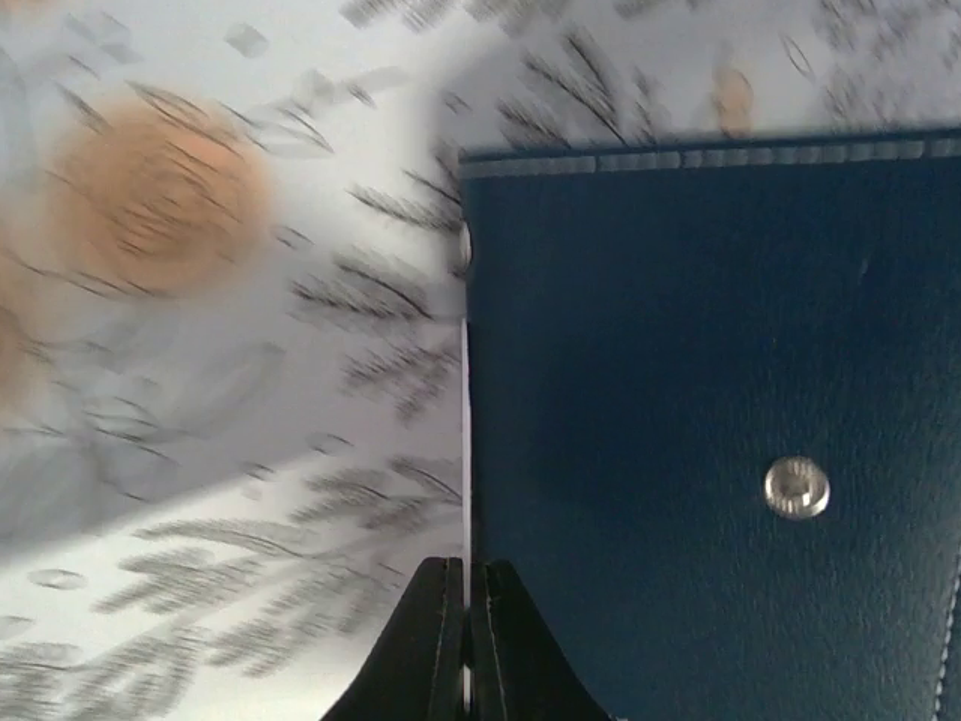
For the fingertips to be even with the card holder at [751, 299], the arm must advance 0.029 meters.
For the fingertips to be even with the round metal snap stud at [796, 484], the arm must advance 0.023 meters.
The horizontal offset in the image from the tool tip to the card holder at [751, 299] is 0.046 meters right.
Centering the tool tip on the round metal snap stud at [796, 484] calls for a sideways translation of 0.058 meters right.
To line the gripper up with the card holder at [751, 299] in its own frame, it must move 0.036 meters up.
